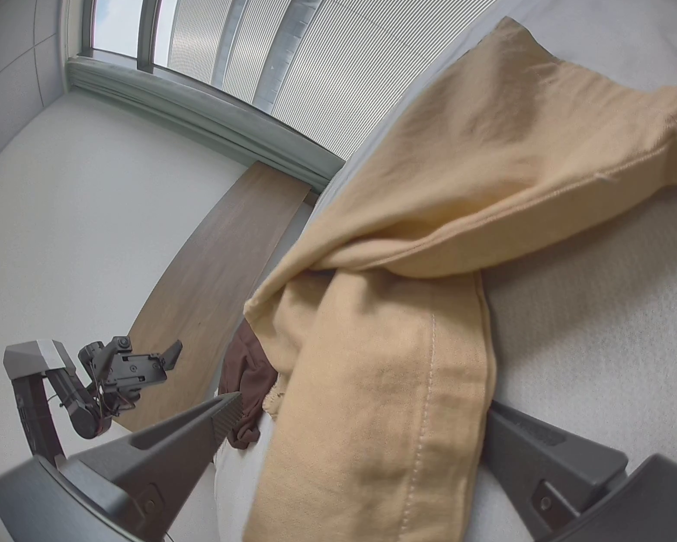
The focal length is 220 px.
Question: Range to the surface at (489, 419)? Give it in inches.
Answer: ~2.2 inches

Question: Which of these two is further from the camera: the surface at (447, 377), the surface at (249, 96)?
Answer: the surface at (249, 96)

Question: Find out if the surface at (366, 362) is farther than 1 inch from the camera
Answer: yes

Question: which is deeper the surface at (257, 151) or the surface at (388, 340)
Answer: the surface at (257, 151)

Question: How far does the surface at (250, 143) lie from the point of view of this shot? Give it in inches.
Answer: ~45.6 inches

Question: Length of the straight line joining the surface at (489, 419) and the surface at (388, 340)? Give it in inches.
Answer: ~1.8 inches

Question: The surface at (257, 151) is how far from the surface at (447, 377)? Give it in inches.
Answer: ~57.0 inches

Question: Roughly how far is the surface at (250, 143) from the surface at (249, 96) in the actual scene? Give it in inches.
Answer: ~11.3 inches

